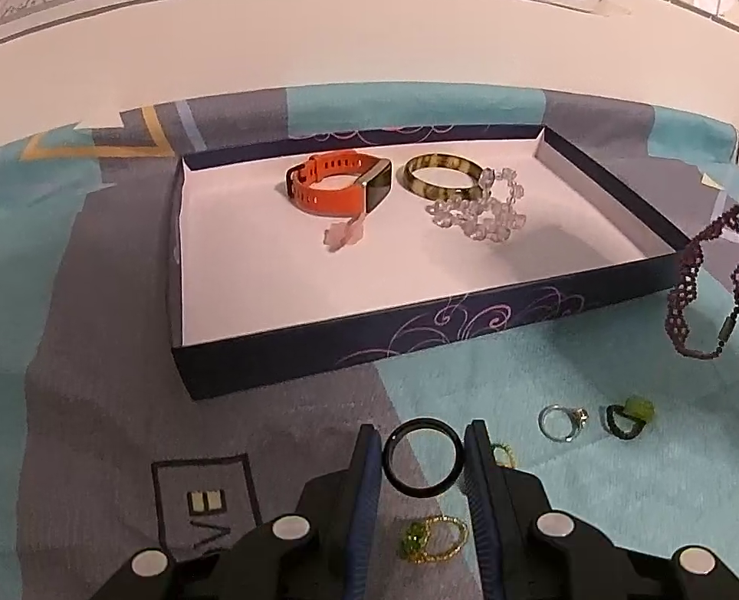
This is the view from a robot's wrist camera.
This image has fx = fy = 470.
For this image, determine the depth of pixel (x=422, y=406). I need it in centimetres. Approx. 19.2 cm
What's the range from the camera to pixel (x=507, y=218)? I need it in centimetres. Approx. 30.2 cm
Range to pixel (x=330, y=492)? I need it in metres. Approx. 0.094 m
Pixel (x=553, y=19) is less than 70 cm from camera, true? Yes
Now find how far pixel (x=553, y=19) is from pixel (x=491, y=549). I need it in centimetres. Approx. 47.8 cm
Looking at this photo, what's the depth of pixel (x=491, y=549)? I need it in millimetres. Approx. 73 mm
